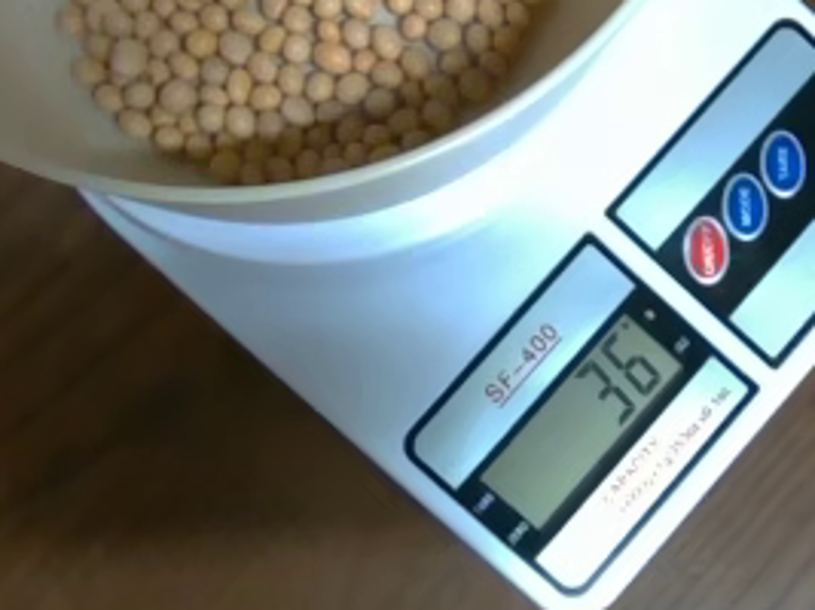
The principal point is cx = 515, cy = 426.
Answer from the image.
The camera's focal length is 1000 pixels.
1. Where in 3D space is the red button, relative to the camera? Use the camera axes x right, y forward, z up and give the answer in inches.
(1.8, 9.5, 1.8)
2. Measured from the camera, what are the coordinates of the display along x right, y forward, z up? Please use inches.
(0.9, 9.4, 0.4)
